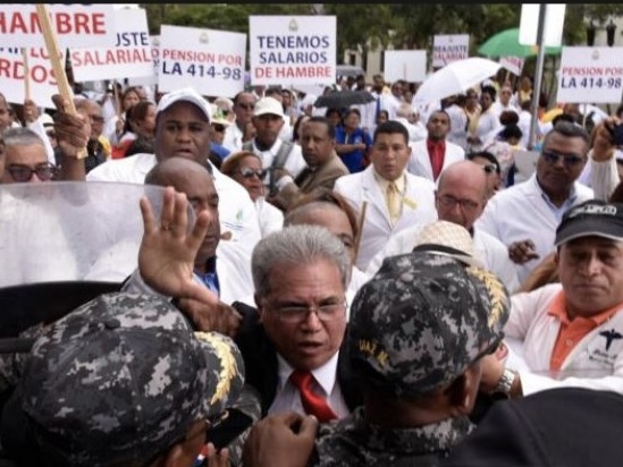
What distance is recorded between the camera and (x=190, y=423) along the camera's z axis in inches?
60.3

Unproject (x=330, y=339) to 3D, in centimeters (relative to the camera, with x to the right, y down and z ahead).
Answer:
(5, 28, 239)

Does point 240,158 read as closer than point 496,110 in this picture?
Yes

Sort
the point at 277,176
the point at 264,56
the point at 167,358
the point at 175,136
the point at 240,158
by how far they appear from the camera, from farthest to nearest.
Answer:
the point at 264,56 → the point at 277,176 → the point at 240,158 → the point at 175,136 → the point at 167,358

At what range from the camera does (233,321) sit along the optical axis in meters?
2.33

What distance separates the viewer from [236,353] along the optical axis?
1.77 metres

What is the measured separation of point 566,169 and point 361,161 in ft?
18.3

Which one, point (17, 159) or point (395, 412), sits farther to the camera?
point (17, 159)

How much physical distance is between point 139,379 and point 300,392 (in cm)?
96

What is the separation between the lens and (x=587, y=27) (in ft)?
106

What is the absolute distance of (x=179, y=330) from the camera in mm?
1547

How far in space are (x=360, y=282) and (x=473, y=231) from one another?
3.30 feet

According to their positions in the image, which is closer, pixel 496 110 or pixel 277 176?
pixel 277 176

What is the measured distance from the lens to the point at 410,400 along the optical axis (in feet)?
5.57

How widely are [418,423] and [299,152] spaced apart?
20.8 feet

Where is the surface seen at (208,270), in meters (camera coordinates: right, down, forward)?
(-0.37, 0.13, 3.20)

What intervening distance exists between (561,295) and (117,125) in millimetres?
8840

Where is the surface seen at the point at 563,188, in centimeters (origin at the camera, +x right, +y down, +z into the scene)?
(137, -24, 490)

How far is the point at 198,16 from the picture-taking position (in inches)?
1712

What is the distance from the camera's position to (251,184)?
5.61 metres

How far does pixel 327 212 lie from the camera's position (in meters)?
3.60

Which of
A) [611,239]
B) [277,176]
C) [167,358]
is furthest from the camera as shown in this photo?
[277,176]

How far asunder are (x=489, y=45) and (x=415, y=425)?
825 inches
